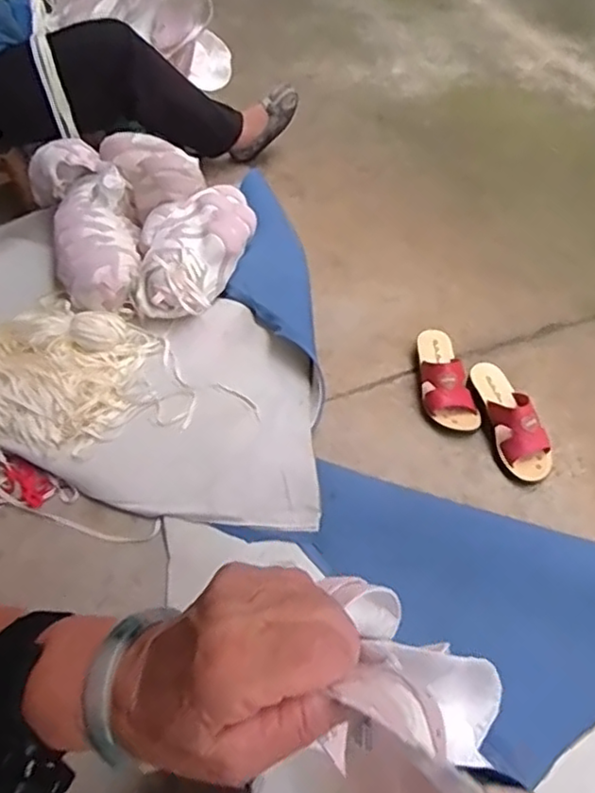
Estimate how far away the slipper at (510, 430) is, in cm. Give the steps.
Opposite edges: (489, 362), (533, 483)
Actual size across the view ≈ 22.0 cm
Size in pixels = √((533 − 489)² + (483 − 362)²) = 129 px
Focal length ≈ 640 px
Depth = focal length × actual size ÷ size in pixels = 640 × 22.0 ÷ 129 = 109.1 cm
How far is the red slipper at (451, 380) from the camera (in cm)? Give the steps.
Opposite edges: (424, 330), (460, 432)
Actual size across the view ≈ 19.7 cm
Size in pixels = √((460 − 424)² + (432 − 330)²) = 108 px
Depth = focal length × actual size ÷ size in pixels = 640 × 19.7 ÷ 108 = 116.7 cm
